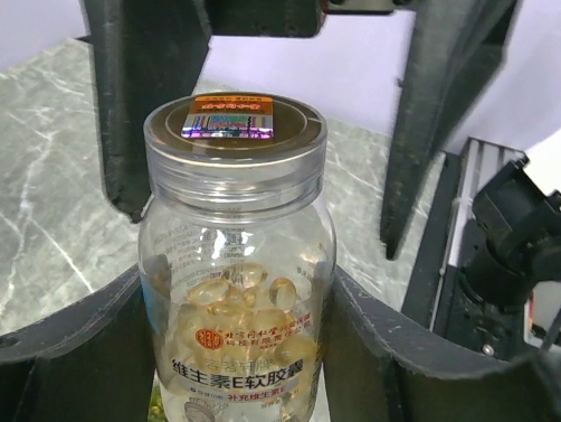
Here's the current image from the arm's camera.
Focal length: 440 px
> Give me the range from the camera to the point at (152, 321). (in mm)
~109 mm
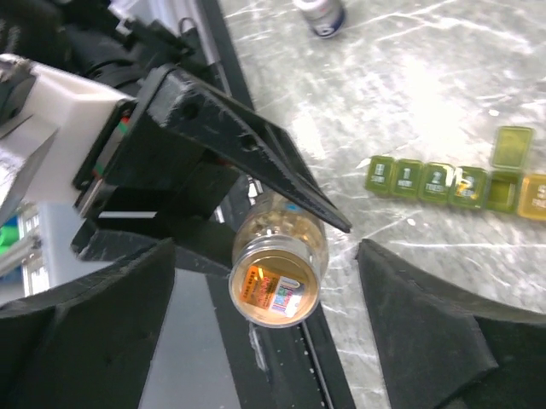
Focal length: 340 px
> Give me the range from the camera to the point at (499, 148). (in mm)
~320 mm
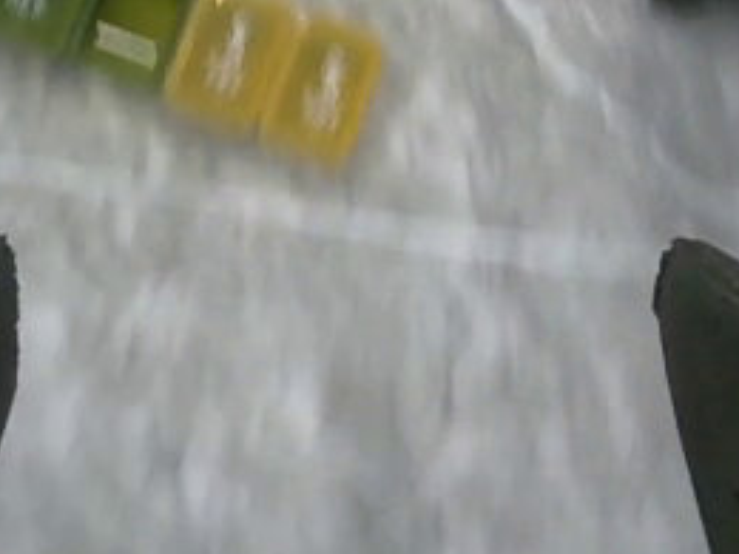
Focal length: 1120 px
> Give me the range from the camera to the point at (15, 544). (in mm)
~357 mm
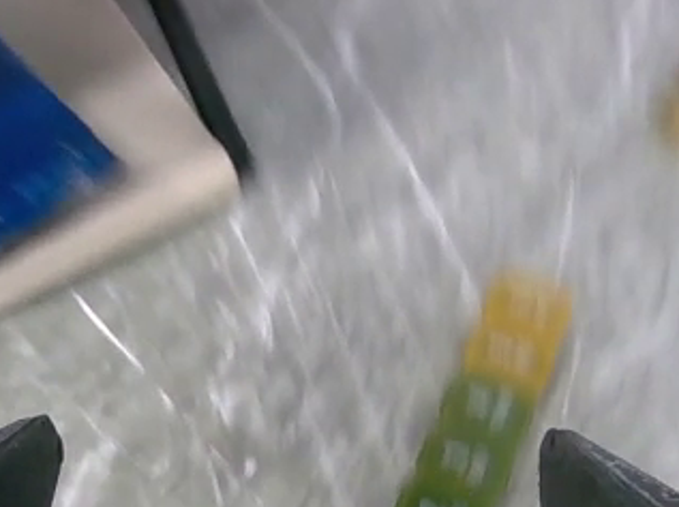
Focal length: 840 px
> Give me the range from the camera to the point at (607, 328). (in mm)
~440 mm
